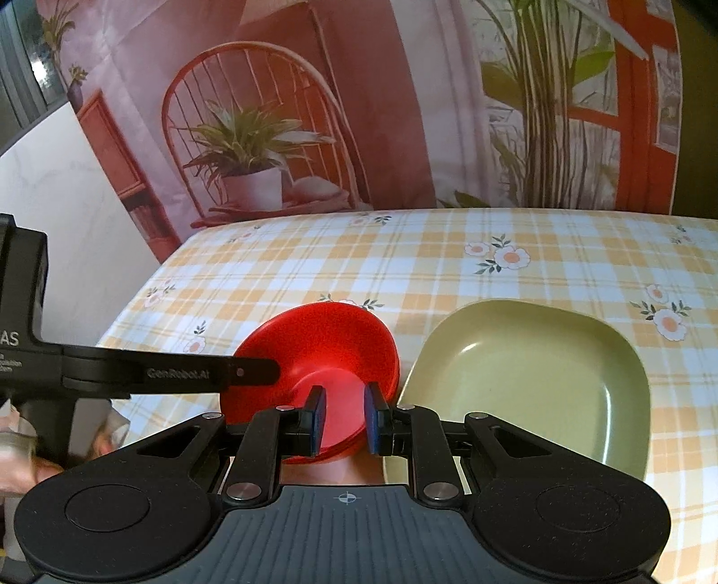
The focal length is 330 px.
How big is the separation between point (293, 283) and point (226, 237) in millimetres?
226

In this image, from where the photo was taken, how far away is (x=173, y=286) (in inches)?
18.01

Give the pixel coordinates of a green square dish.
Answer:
[530,382]

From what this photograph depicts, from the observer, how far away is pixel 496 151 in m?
0.387

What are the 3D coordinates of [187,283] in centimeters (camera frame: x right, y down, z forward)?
(-23.0, -4.4, 45.2)

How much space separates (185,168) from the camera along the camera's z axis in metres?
0.611

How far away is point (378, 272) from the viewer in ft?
1.127

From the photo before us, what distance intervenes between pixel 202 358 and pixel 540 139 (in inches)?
17.85

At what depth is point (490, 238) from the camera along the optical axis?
1.095 feet

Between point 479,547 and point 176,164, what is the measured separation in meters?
0.773

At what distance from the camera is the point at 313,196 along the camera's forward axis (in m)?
0.565

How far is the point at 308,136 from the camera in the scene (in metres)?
0.476

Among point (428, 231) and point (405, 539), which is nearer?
point (405, 539)

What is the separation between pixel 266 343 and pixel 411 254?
19.6 cm

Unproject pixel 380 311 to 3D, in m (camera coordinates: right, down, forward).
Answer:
(0.032, -0.002, 0.302)

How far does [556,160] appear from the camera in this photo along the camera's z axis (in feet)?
1.163

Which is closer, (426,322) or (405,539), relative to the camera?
(405,539)

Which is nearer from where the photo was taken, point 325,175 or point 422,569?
point 422,569
